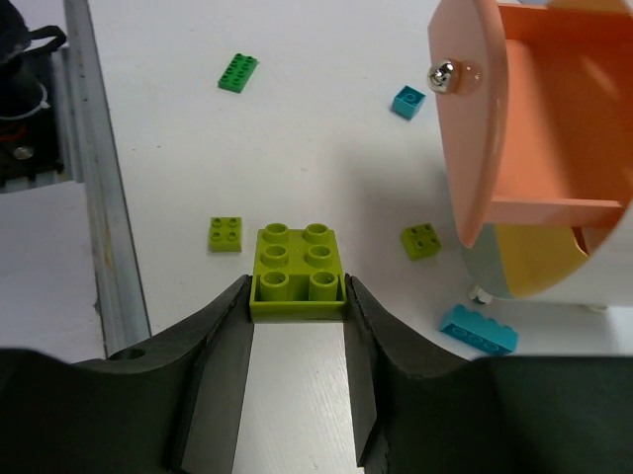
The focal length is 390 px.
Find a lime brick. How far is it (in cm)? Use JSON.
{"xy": [298, 272], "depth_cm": 13.4}
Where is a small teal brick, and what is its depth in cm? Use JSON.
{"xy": [482, 333], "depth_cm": 35.6}
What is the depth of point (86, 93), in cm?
49.7
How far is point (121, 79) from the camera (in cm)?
51.0
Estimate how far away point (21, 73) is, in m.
0.422
